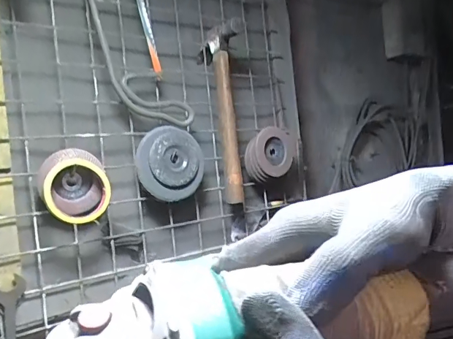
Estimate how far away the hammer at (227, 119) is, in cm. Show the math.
Edge pixels: (227, 19), (228, 203)
Physical size across the line of sight: about 35.3 cm
Size in the image = sqrt((228 - 227)^2 + (203 - 19)^2) = 184 px
Focal length: about 410 px
Depth = focal length * physical size / size in the image = 410 * 35.3 / 184 = 78.7 cm
